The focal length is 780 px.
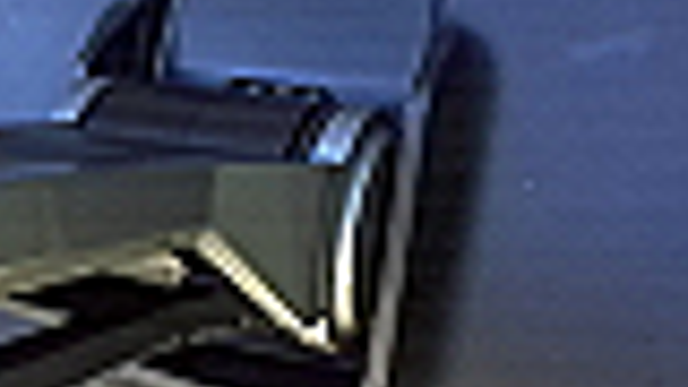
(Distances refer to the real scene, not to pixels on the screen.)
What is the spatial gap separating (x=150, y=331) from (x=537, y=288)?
0.204 meters

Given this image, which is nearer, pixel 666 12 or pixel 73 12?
pixel 666 12

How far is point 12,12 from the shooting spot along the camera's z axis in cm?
51.9

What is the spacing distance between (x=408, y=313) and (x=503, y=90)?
123 mm

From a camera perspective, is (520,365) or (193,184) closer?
(193,184)

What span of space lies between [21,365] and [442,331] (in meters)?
0.242

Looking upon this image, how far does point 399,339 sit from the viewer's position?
0.408 metres

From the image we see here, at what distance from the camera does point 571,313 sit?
0.388 metres

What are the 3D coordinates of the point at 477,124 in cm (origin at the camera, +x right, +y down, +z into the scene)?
(6.6, -3.5, 40.5)

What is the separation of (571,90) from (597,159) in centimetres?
3.6

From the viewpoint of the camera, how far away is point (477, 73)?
40.8cm

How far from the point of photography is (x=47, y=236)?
181 millimetres

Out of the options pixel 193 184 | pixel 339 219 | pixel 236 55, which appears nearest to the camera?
pixel 193 184

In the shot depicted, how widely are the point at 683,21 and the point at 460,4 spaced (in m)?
0.104

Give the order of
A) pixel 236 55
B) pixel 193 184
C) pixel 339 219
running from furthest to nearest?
pixel 236 55, pixel 339 219, pixel 193 184

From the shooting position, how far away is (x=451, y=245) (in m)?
0.403

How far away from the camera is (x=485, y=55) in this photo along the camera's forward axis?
408 mm

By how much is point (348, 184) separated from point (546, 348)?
128 millimetres

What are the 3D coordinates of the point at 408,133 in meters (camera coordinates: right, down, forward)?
(0.032, -0.031, 0.404)

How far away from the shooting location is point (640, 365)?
380 millimetres

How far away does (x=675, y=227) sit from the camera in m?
0.381

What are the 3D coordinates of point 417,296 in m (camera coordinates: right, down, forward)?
(0.037, 0.053, 0.407)
